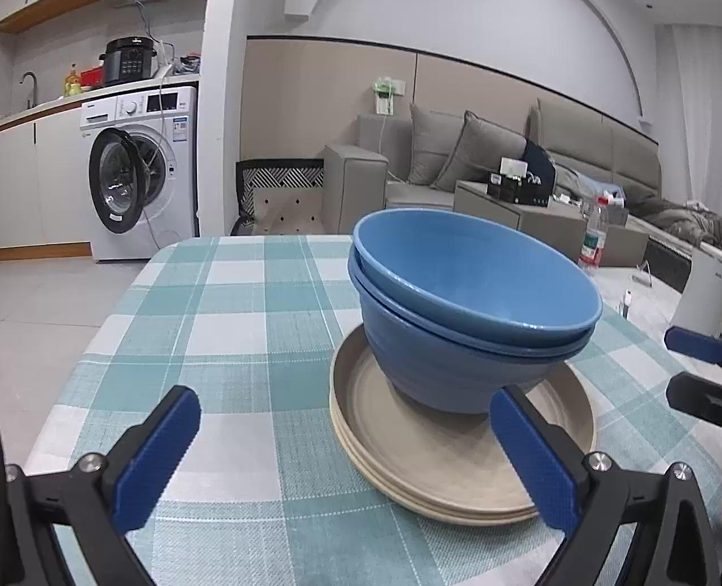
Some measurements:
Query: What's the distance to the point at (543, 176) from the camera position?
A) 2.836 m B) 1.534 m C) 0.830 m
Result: B
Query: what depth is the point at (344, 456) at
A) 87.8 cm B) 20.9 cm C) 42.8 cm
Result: B
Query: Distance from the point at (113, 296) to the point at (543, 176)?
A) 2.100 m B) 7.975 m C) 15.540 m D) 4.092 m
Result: A
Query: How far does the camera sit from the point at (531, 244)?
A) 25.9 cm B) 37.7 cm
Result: A
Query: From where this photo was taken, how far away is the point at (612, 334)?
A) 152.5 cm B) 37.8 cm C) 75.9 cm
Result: B
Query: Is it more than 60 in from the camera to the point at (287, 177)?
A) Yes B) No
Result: A
